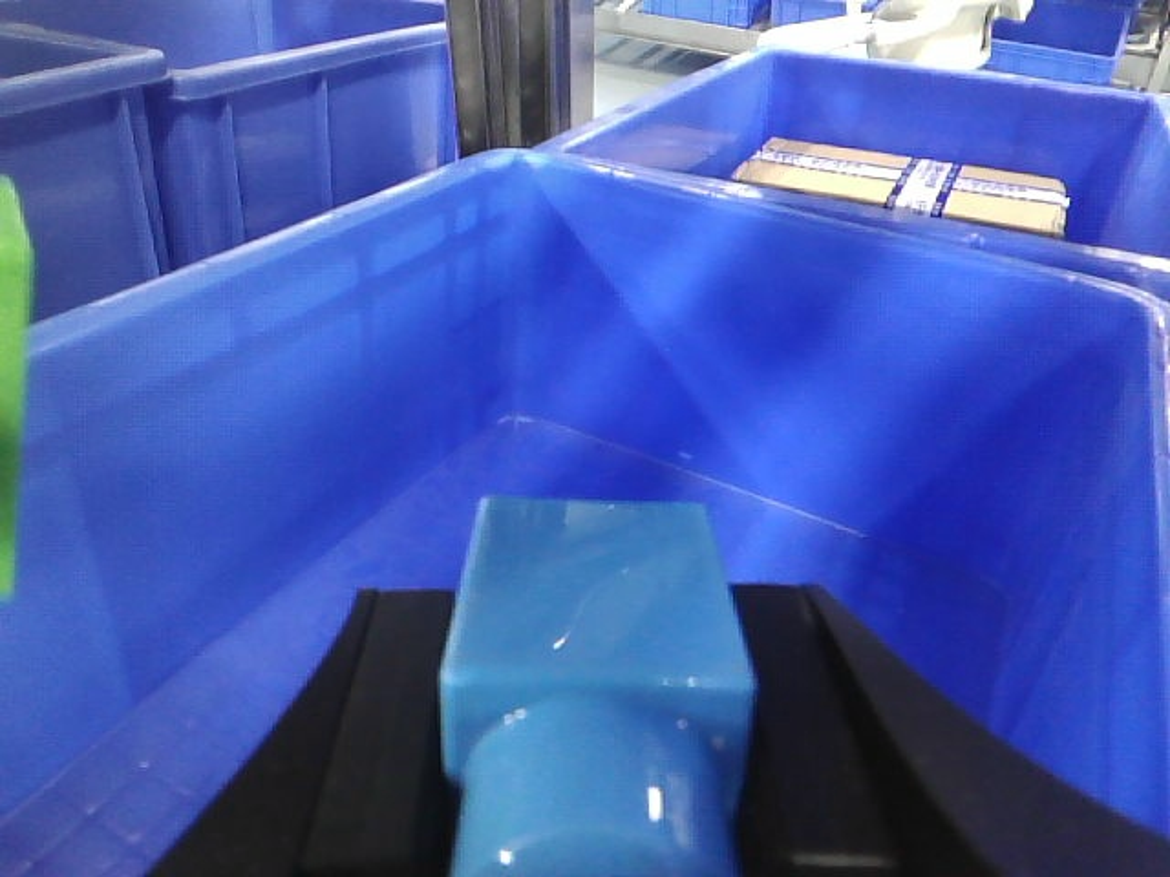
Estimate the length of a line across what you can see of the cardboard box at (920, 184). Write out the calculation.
Real size: about 24.6 cm
Opposite edges: (754, 156), (1065, 209)
Size in pixels = sqrt((1065 - 754)^2 + (209 - 156)^2) = 315 px
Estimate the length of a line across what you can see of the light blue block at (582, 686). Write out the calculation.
Real size: about 3.0 cm
Opposite edges: (441, 686), (754, 686)
Size in pixels = 754 - 441 = 313 px
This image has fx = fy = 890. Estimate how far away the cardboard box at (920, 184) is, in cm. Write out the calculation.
Distance = focal length * real size / size in pixels = 890 * 24.6 / 315 = 69.5 cm
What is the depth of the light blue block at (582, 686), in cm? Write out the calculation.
Distance = focal length * real size / size in pixels = 890 * 3.0 / 313 = 8.5 cm
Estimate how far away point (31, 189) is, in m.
0.481
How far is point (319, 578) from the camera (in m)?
0.407
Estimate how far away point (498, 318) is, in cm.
49.2
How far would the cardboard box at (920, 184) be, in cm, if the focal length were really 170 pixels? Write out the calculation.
Distance = focal length * real size / size in pixels = 170 * 24.6 / 315 = 13.3 cm
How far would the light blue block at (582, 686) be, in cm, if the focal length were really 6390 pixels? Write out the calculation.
Distance = focal length * real size / size in pixels = 6390 * 3.0 / 313 = 61.2 cm
